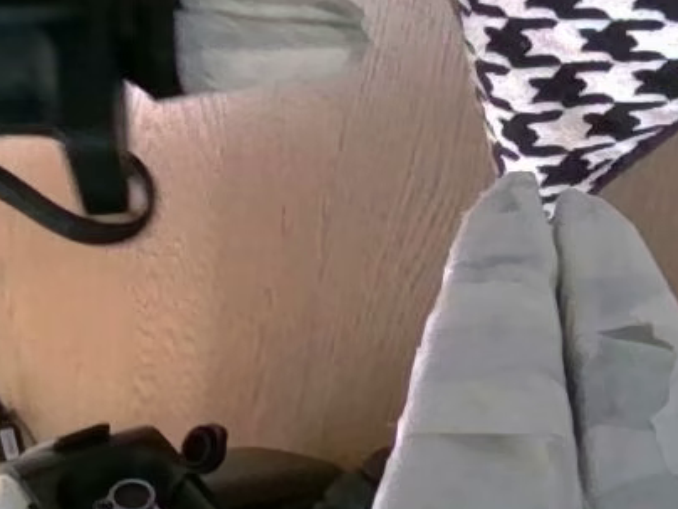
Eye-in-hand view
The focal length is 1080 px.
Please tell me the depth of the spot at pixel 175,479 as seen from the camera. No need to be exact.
It's 578 millimeters away.
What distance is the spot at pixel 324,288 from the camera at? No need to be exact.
The camera is 754 millimeters from the spot at pixel 324,288.
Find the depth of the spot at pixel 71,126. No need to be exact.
The camera is 332 millimeters from the spot at pixel 71,126.
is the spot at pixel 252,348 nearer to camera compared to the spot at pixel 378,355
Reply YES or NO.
NO
